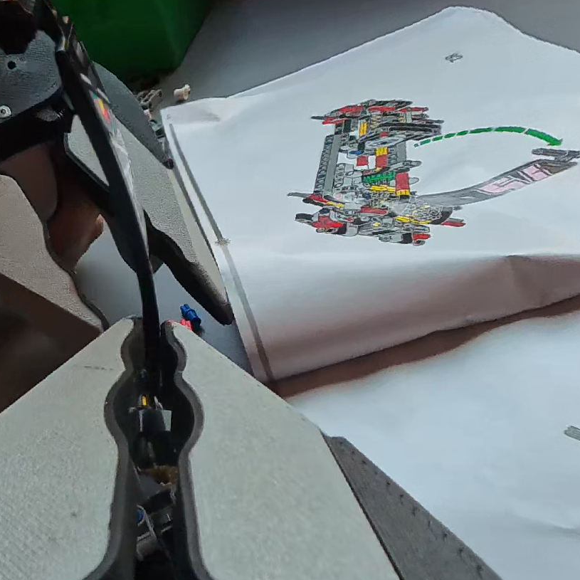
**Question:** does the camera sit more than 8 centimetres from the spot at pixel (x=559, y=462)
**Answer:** Yes

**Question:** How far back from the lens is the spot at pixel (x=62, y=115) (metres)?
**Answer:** 0.227 metres

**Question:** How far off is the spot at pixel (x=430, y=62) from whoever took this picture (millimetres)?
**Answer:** 379 millimetres

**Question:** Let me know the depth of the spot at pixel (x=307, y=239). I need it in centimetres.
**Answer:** 26.3 centimetres

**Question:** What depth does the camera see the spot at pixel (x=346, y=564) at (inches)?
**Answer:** 2.9 inches

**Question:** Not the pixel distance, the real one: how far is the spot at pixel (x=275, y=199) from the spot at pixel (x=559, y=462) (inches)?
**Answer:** 6.8 inches

